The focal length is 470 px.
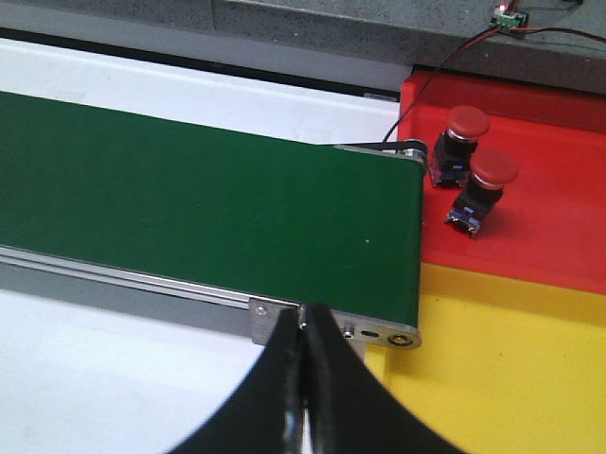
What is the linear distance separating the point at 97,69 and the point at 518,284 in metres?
0.50

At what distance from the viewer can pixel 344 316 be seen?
300mm

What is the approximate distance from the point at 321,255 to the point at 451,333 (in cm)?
12.8

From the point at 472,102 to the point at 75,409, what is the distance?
478 millimetres

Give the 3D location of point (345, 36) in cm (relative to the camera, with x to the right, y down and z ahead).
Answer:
(4.7, -18.6, 48.5)

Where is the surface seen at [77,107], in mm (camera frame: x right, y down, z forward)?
(-192, -94, 406)

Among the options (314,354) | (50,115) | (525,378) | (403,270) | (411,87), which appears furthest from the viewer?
(411,87)

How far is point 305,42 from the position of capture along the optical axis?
0.50 m

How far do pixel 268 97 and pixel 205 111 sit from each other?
0.241ft

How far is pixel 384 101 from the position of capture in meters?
0.54

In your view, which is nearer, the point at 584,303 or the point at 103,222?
the point at 103,222

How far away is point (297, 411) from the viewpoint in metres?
0.07

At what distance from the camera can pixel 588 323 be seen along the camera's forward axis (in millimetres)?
376

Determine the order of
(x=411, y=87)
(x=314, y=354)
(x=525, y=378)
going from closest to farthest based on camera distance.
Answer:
(x=314, y=354), (x=525, y=378), (x=411, y=87)

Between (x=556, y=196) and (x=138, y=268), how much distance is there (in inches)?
15.44

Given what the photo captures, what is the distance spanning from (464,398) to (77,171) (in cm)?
33.5

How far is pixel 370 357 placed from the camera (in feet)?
1.07

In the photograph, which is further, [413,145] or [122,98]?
[122,98]

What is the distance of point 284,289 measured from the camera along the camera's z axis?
309 mm

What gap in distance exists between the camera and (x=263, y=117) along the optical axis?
0.52 metres

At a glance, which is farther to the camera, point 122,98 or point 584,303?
point 122,98

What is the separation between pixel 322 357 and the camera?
0.09 meters

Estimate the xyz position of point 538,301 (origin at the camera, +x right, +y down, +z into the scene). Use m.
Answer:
(0.189, 0.068, 0.373)
